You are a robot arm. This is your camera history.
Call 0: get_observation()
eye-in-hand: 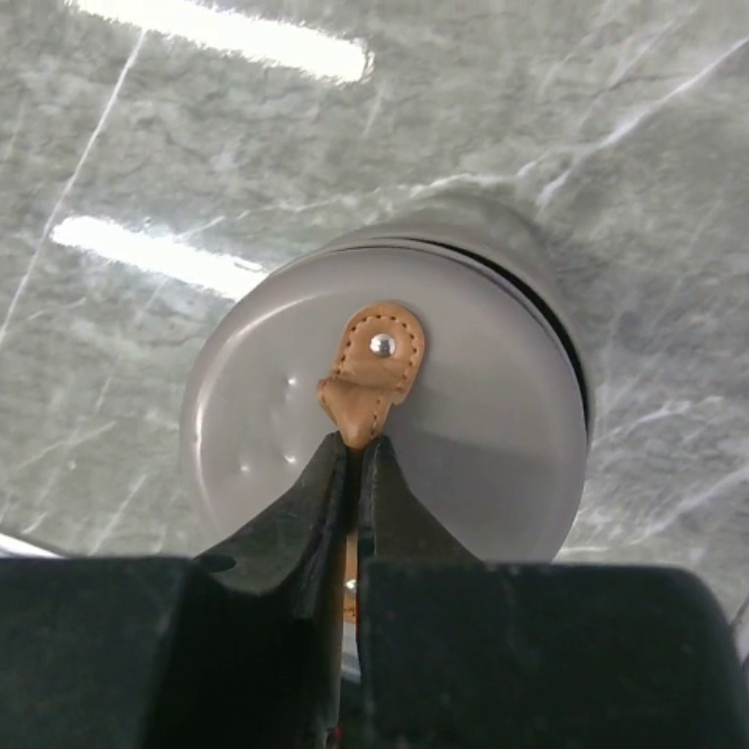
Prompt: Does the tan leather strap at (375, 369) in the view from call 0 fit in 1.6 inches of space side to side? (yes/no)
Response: yes

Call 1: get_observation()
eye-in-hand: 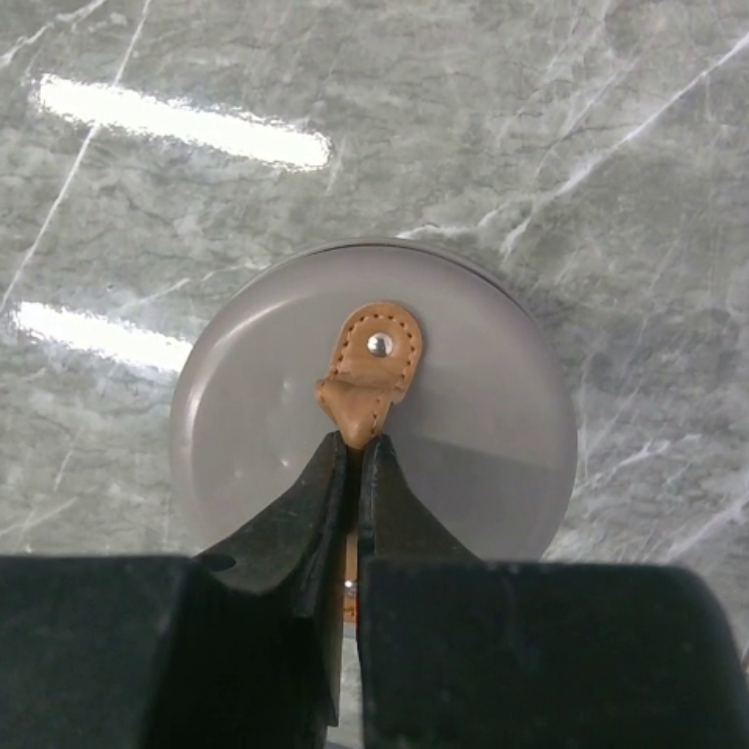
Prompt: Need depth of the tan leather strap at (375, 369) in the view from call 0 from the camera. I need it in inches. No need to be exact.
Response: 6 inches

